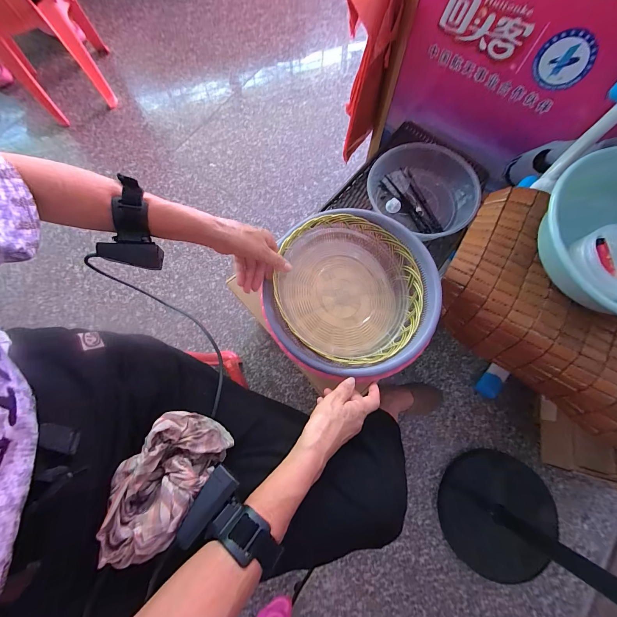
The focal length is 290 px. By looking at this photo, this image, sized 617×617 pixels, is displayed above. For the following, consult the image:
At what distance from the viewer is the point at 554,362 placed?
1.641 feet

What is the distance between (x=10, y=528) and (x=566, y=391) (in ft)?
2.420

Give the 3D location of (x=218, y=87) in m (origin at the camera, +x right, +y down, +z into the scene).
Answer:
(-0.348, -0.851, 1.117)

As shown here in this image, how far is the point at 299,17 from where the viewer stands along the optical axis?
46.24 inches

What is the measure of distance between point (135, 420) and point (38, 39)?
5.368 feet

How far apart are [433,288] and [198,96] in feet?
3.844

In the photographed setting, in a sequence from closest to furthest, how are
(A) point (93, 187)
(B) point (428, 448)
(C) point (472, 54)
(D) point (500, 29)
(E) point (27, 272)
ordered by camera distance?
(A) point (93, 187) → (D) point (500, 29) → (C) point (472, 54) → (B) point (428, 448) → (E) point (27, 272)

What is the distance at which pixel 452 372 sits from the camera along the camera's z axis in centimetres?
84.9

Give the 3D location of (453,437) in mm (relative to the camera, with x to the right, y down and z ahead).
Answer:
(398, 352, 794)

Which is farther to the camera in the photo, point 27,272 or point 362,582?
point 27,272

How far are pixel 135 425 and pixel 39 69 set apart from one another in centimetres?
149.4

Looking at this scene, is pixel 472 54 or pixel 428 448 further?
pixel 428 448

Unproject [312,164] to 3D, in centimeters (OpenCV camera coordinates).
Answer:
(1.6, -51.7, 103.8)

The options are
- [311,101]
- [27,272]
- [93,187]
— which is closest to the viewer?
[93,187]

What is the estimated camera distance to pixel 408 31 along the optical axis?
1.892 ft

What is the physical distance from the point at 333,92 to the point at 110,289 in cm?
106.4

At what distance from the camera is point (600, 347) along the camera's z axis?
0.485 meters

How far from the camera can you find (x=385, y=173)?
67.3 cm

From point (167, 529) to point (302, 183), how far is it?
99.7 centimetres

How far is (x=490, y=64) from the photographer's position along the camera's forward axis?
1.845 ft

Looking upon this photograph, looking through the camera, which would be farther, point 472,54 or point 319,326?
point 472,54

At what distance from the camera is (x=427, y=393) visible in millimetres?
714

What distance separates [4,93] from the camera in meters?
1.081
